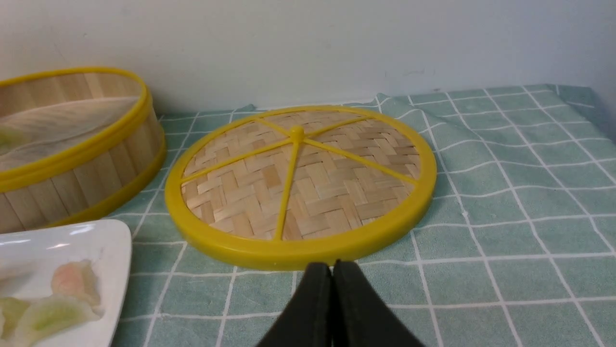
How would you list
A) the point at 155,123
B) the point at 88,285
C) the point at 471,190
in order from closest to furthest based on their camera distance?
the point at 88,285 → the point at 471,190 → the point at 155,123

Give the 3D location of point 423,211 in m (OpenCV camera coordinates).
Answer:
(0.087, 0.025, 0.359)

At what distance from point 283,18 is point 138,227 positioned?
28.3 cm

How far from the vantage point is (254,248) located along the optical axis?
32.5 centimetres

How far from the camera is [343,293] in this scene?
0.314ft

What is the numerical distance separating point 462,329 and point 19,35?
1.925 feet

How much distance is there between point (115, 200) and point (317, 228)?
208mm

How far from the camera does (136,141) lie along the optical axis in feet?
1.419

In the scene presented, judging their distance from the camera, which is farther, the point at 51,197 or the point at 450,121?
the point at 450,121

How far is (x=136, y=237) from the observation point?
0.380m

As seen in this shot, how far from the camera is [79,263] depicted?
13.32 inches

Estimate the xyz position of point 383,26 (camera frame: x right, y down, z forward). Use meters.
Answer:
(0.077, -0.180, 0.508)

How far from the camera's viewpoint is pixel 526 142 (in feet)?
1.446

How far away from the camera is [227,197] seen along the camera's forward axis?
0.379 m

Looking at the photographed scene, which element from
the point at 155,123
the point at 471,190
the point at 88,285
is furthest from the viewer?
the point at 155,123

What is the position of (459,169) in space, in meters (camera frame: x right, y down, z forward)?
(0.134, -0.011, 0.413)

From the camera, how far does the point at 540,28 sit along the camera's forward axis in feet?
1.658

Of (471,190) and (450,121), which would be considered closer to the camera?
(471,190)

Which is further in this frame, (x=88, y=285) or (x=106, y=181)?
(x=106, y=181)

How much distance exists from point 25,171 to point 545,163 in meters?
0.451

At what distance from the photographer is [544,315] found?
27.7cm

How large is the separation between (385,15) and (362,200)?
253 mm

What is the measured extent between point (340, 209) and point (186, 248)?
0.430 ft
